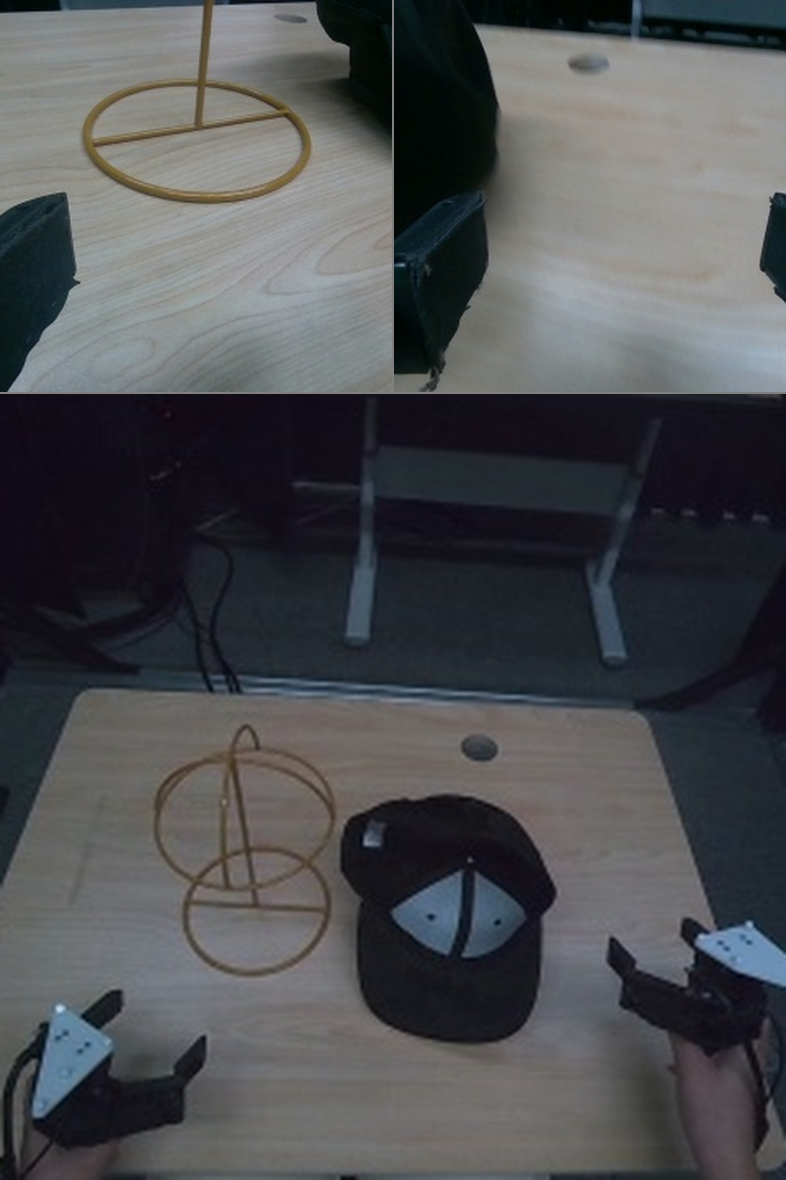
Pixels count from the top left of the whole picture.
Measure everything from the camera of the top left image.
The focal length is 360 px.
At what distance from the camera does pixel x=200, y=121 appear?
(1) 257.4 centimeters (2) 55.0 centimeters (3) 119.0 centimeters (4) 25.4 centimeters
(4)
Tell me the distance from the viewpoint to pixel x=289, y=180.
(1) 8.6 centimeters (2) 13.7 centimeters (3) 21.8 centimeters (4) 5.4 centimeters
(3)
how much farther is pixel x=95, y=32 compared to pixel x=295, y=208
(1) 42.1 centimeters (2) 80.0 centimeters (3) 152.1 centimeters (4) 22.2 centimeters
(4)
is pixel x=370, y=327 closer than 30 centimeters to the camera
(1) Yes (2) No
(1)
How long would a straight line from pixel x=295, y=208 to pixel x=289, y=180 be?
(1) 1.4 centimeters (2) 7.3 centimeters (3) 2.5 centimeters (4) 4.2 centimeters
(3)
